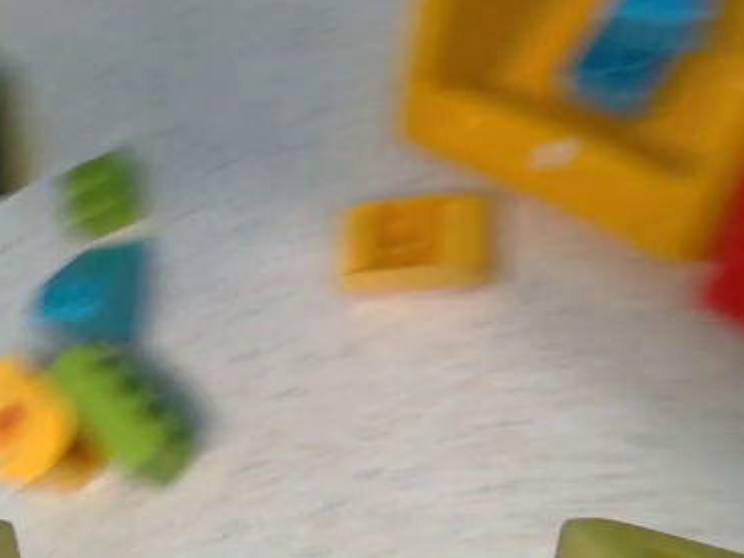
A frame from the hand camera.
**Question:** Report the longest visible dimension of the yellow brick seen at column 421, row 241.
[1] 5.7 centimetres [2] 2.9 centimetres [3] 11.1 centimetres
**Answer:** 1

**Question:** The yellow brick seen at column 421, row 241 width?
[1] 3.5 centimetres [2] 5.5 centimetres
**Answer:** 1

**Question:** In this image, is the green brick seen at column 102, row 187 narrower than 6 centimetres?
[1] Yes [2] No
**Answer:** 1

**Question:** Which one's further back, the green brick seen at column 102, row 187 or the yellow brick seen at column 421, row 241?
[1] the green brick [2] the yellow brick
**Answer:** 1

